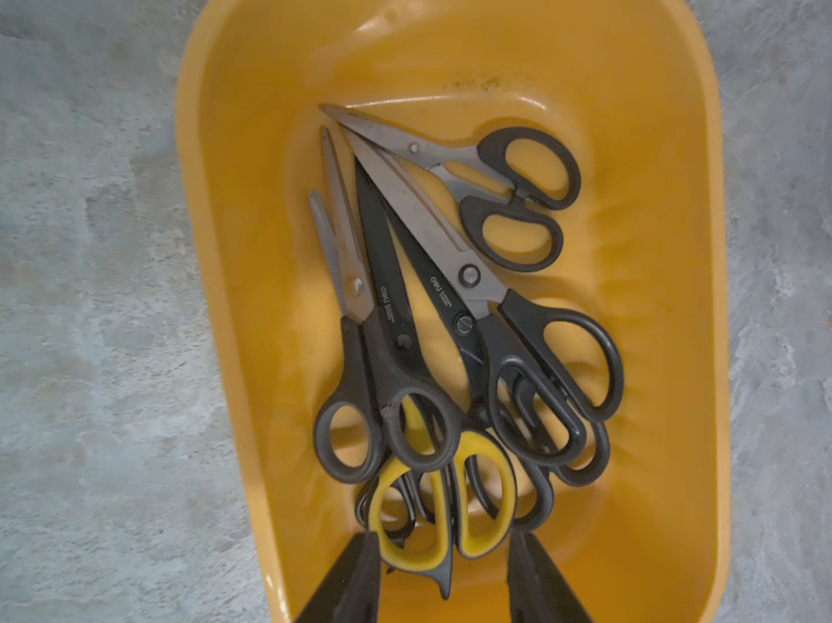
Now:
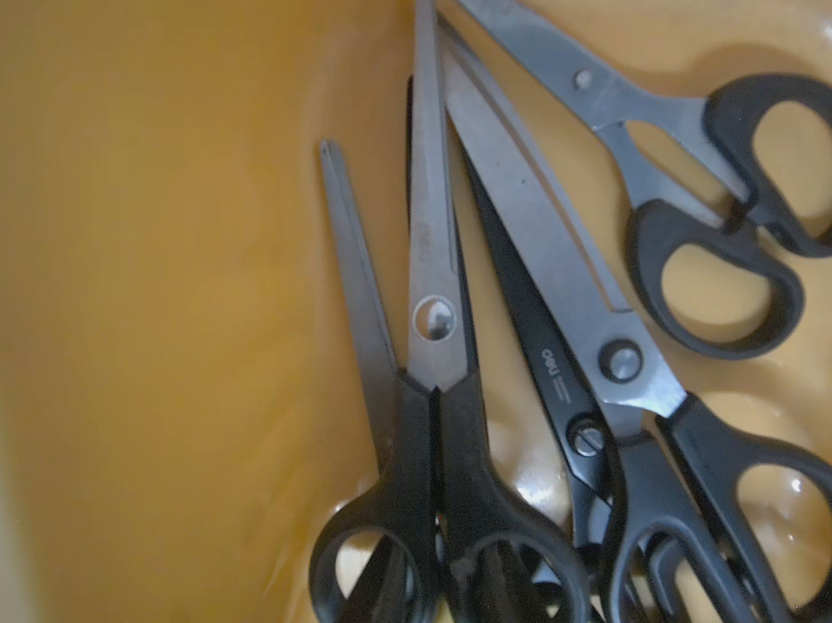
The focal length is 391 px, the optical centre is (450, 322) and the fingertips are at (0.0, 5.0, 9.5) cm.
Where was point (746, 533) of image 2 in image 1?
[553, 359]
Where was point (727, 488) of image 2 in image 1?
[538, 335]
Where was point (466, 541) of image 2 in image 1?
[387, 398]
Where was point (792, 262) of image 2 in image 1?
[548, 218]
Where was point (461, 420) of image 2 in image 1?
[373, 332]
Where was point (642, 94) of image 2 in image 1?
[445, 149]
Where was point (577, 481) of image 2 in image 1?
[469, 359]
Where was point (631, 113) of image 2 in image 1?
[443, 158]
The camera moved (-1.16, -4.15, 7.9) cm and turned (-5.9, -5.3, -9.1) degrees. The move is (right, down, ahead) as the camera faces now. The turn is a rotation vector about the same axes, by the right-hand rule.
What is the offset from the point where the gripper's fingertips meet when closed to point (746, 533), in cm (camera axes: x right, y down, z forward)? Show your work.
Match in image 1: (553, 359)
Lens distortion: small
Without the rotation = (553, 359) rotated by (5.9, 5.3, 9.1) degrees = (588, 338)
Parallax in y = 338 - 533 = -195 px
Pixels from centre = 338 - 322 = 16 px
Depth = (focal length * move down - pixels from centre * move ahead) / parallax = (391 * (-4.15) - 16 * 7.9) / (-195) = (-1622.65 - 126.4) / (-195) = -1749.05 / (-195) = 9.0 cm
Right of the camera ≈ 6.8 cm
Down from the camera ≈ 4.6 cm
From the fingertips = (right, down, depth) - fingertips = (6.8, 4.6, 9.0) - (0.0, 5.0, 9.5) = (6.8, -0.4, -0.5) cm
Is that point where the fingertips would close? no
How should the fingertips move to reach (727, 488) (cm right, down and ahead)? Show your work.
Match in image 1: (538, 335)
Lens distortion: small
Without the rotation = (538, 335) rotated by (5.9, 5.3, 9.1) degrees = (577, 312)
Parallax in y = 312 - 488 = -176 px
Pixels from centre = 312 - 322 = -10 px
Depth = (focal length * move down - pixels from centre * move ahead) / parallax = (391 * (-4.15) - (-10) * 7.9) / (-176) = (-1622.65 - (-79)) / (-176) = -1543.65 / (-176) = 8.8 cm
Right of the camera ≈ 6.2 cm
Down from the camera ≈ 3.5 cm
From the fingertips = (right, down, depth) - fingertips = (6.2, 3.5, 8.8) - (0.0, 5.0, 9.5) = (6.2, -1.5, -0.7) cm
Is that point where the fingertips would close? no
